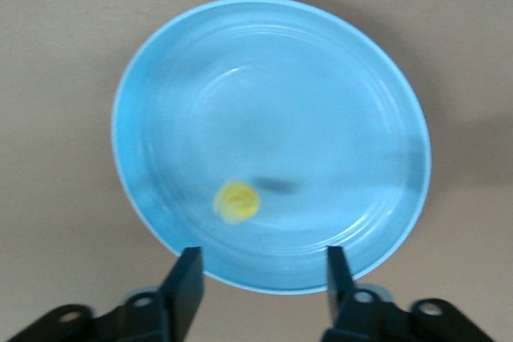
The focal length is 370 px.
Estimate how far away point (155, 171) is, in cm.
25.3
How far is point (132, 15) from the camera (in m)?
0.231
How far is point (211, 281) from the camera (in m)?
0.296
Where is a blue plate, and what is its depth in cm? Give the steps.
Pixel: (294, 84)
Endpoints: (134, 56), (408, 233)
Span in pixels = sqrt((408 - 134)^2 + (233 - 56)^2) = 326 px
Physical span: about 19.5 cm
Depth = focal length * physical span / span in pixels = 370 * 19.5 / 326 = 22.1 cm
